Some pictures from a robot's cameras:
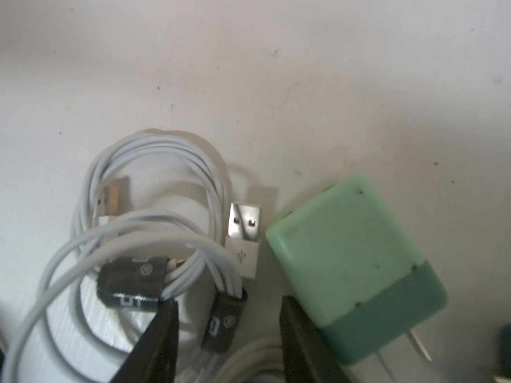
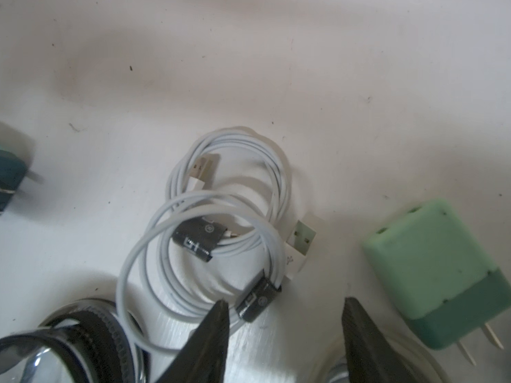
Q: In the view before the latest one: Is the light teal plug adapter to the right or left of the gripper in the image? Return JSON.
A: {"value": "right"}
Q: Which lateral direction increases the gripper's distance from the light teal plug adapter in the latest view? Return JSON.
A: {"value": "left"}
